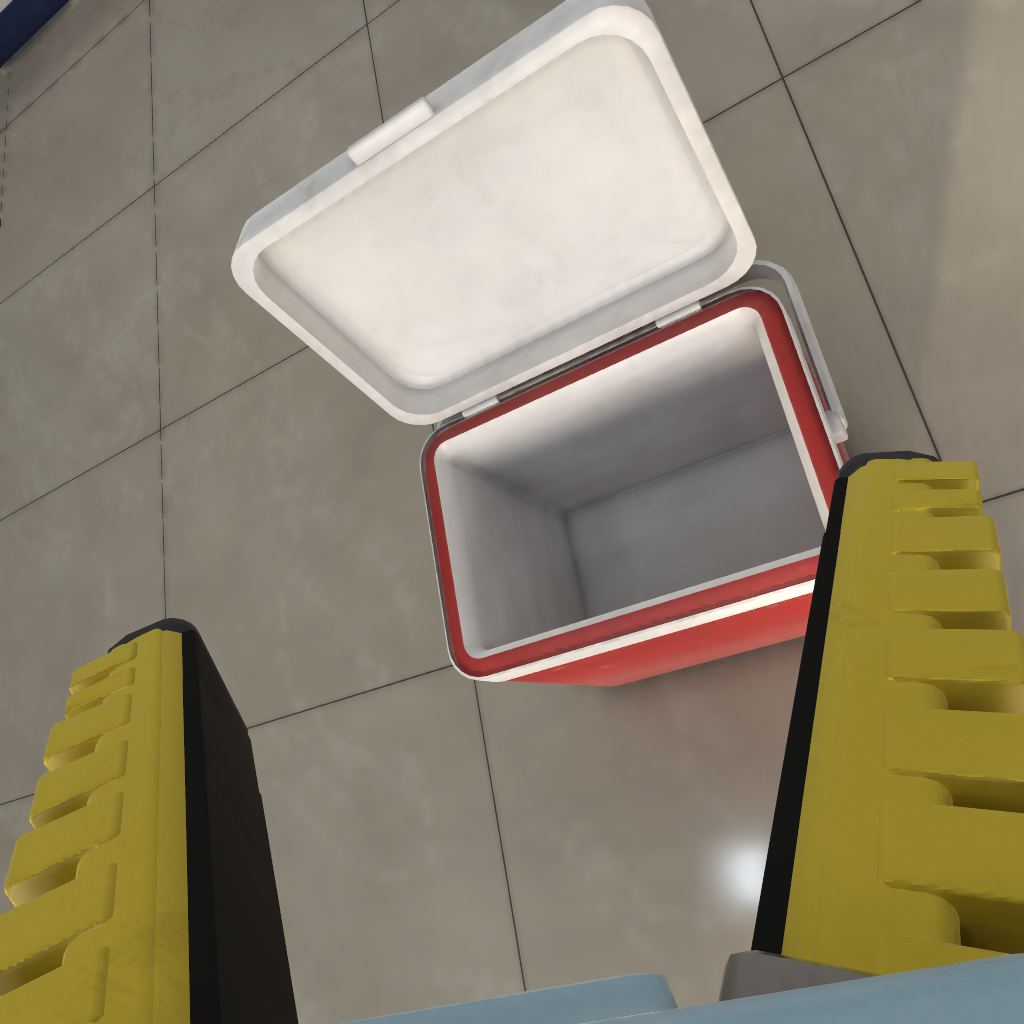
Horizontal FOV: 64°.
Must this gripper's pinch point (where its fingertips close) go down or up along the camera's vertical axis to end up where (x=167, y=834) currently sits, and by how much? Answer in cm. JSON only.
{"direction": "down", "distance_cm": 1.8}

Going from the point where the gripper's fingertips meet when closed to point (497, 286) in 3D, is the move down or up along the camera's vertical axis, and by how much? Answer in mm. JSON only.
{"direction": "up", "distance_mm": 217}

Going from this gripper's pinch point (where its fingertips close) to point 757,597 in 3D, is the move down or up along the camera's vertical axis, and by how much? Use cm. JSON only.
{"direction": "down", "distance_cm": 4.8}

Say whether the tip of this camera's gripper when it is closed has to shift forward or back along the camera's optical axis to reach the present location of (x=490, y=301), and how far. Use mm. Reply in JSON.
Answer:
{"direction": "forward", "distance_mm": 594}

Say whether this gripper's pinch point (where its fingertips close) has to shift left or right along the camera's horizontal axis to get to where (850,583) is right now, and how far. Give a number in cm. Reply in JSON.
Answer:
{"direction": "right", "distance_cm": 3.9}

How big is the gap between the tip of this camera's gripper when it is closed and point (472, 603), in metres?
0.627

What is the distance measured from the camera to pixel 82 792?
98mm

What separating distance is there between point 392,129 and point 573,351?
25.5cm

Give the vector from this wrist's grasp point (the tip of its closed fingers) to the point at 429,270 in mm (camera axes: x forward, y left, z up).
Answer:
(563, 73, 226)

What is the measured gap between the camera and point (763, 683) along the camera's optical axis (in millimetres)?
875

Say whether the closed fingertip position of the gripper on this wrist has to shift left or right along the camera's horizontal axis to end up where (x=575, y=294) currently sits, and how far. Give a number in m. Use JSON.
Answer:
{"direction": "right", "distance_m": 0.056}

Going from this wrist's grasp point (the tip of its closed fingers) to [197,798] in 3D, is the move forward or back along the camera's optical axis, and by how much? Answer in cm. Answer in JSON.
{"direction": "back", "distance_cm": 4.4}

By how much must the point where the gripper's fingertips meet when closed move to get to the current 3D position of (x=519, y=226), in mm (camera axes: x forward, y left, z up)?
(529, -5, 253)

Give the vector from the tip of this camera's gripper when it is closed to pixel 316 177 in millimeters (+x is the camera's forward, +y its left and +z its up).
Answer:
(474, 149, 270)

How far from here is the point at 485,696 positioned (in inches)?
41.20

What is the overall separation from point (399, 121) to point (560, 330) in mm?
255

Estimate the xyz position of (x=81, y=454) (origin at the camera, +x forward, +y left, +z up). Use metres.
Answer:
(1.659, 0.881, 0.118)

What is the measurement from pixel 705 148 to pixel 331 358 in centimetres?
35.9

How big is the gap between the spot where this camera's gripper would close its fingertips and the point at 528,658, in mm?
575

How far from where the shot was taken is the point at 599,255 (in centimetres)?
69.6
